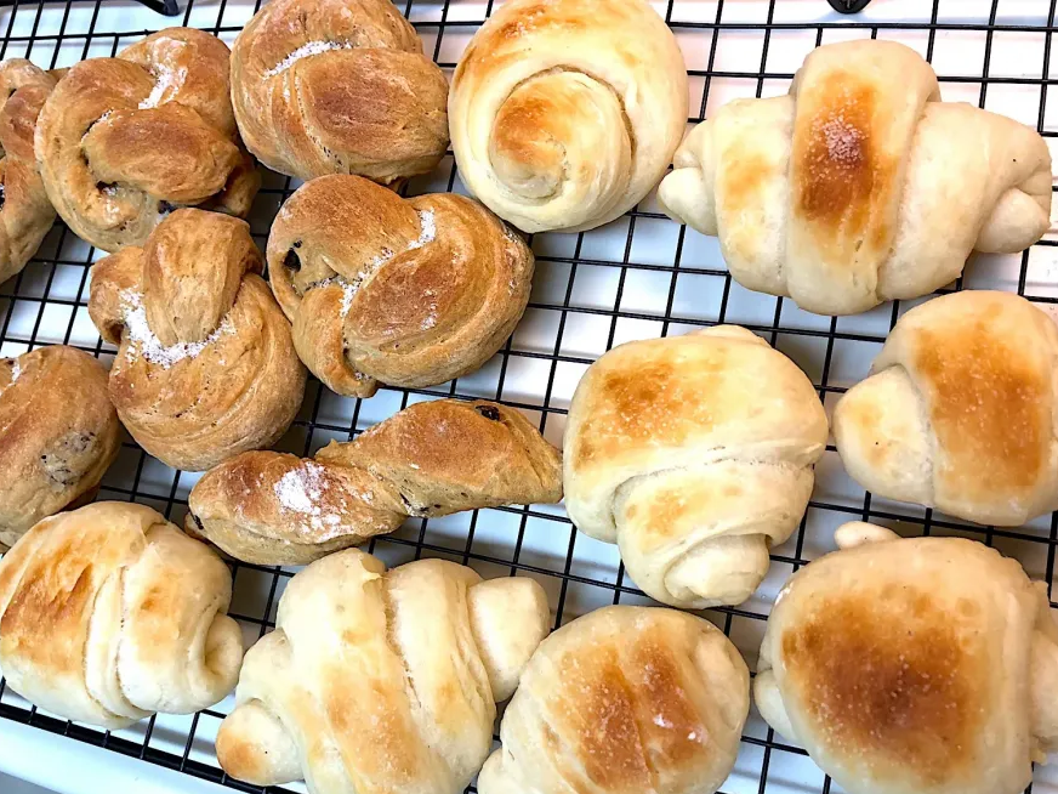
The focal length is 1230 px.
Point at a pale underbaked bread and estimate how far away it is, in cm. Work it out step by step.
Location: (860, 182)
Endpoints: (660, 190), (1050, 175)
Size in pixels = sqrt((1050 - 660)^2 + (190 - 175)^2) = 390 px
True size: about 11.3 cm
Depth = focal length * true size / size in pixels = 1230 * 11.3 / 390 = 35.6 cm
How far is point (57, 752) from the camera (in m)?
0.472
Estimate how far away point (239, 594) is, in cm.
45.8
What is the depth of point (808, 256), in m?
0.360
